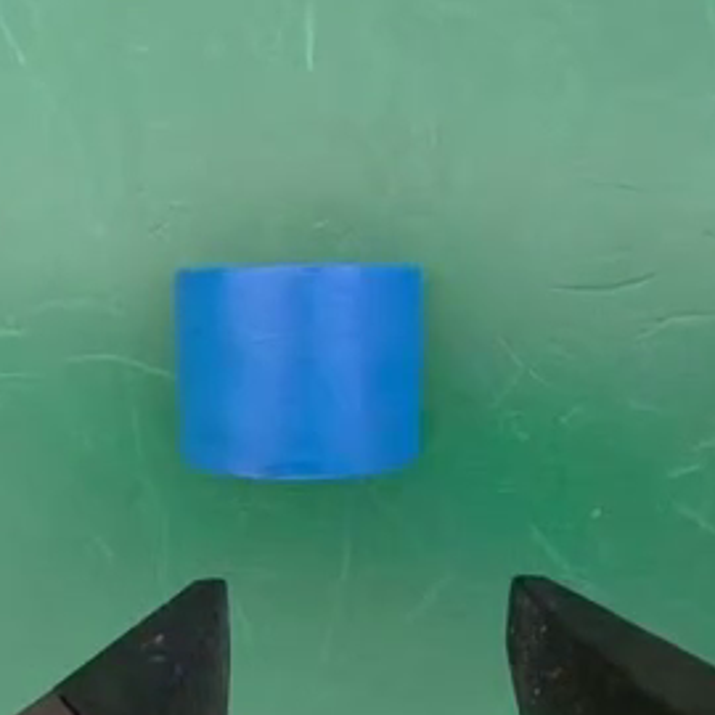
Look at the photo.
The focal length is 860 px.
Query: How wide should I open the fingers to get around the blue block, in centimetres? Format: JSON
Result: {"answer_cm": 3.4}
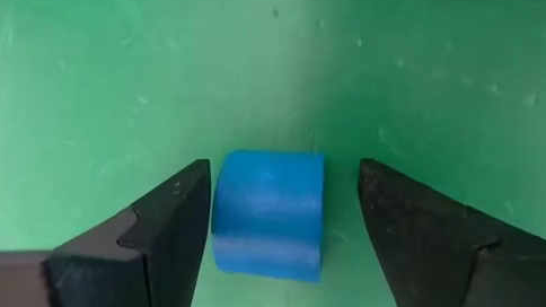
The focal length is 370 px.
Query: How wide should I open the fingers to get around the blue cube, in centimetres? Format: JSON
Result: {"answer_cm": 2.9}
